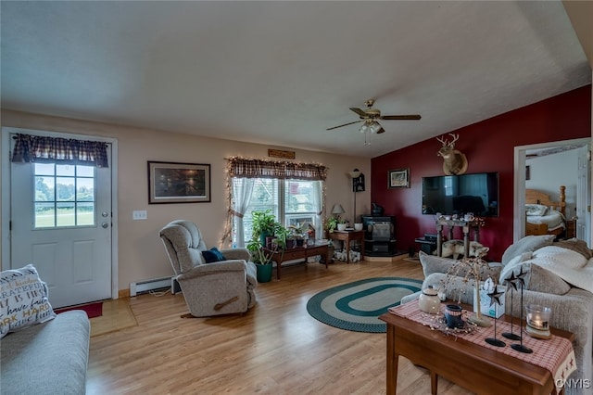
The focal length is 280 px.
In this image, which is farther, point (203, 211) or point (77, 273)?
point (203, 211)

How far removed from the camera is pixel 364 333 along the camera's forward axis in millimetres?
2801

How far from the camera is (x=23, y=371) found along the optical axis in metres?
1.34

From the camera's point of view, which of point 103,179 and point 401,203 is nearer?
point 103,179

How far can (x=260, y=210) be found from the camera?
5148 mm

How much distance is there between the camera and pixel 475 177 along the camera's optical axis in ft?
16.2

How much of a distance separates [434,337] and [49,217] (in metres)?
4.16

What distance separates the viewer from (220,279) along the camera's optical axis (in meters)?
3.17

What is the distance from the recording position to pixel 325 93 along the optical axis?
3.41 m

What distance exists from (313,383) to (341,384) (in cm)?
20

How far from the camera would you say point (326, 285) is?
13.9ft

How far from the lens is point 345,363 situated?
7.52 ft

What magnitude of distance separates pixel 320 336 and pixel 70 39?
3272 mm

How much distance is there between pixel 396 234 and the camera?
6.49 m

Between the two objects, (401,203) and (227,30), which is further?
(401,203)

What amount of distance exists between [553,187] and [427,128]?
4.47 metres

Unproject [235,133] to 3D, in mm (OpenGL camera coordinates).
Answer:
(-970, 1015, -4465)

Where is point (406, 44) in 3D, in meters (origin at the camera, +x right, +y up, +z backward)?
(1.03, 1.43, -2.63)

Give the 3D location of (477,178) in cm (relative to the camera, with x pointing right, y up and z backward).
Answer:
(319, 33, -491)

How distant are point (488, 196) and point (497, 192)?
5.2 inches

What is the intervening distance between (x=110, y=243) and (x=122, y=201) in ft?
1.87

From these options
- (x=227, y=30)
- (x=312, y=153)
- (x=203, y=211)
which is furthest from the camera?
(x=312, y=153)

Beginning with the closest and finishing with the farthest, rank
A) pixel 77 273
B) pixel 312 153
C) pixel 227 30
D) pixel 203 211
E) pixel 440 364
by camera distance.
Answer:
pixel 440 364 < pixel 227 30 < pixel 77 273 < pixel 203 211 < pixel 312 153
